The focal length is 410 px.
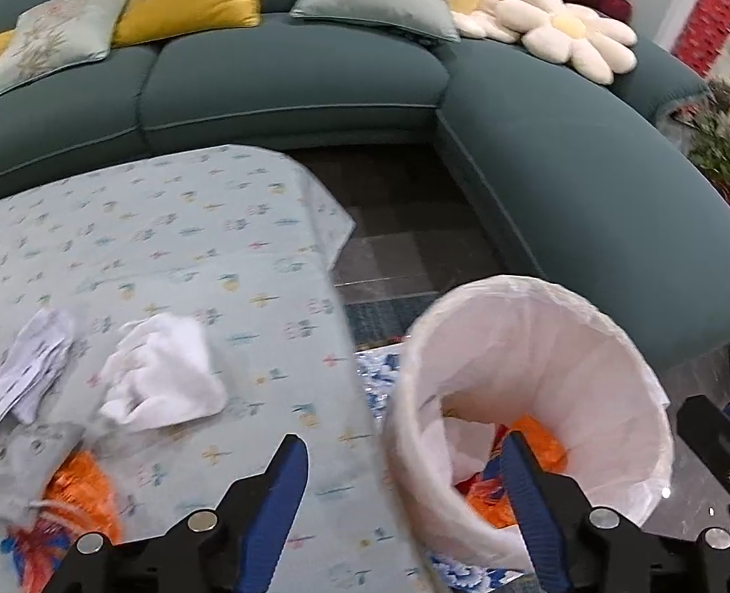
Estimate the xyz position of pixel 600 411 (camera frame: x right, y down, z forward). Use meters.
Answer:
(0.241, 0.115, 0.360)

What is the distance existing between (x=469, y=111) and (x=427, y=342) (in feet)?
2.252

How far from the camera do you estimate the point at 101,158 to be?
72.6 centimetres

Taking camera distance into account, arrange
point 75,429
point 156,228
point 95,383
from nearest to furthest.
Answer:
1. point 75,429
2. point 95,383
3. point 156,228

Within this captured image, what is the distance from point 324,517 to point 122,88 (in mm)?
906

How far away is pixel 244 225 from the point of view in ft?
1.267

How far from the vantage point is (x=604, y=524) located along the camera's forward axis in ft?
0.209

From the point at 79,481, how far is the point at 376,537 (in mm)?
200

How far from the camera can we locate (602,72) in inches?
40.06

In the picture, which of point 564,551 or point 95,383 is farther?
point 95,383

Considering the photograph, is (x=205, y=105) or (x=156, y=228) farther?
(x=205, y=105)

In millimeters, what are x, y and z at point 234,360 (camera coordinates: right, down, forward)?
(-100, 47, 299)

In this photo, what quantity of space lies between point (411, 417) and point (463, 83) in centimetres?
85.2

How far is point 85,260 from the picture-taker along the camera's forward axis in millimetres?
339

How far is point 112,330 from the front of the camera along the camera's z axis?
11.76 inches

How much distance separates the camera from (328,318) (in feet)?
1.098

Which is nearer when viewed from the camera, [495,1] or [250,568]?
[250,568]

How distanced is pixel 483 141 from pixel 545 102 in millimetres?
232

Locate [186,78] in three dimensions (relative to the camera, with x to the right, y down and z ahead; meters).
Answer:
(-0.383, -0.465, 0.726)

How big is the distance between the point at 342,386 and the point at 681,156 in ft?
3.645

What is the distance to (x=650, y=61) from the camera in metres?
0.998

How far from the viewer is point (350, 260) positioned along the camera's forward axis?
0.976 meters

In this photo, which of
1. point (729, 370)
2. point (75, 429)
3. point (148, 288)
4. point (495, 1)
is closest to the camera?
point (75, 429)
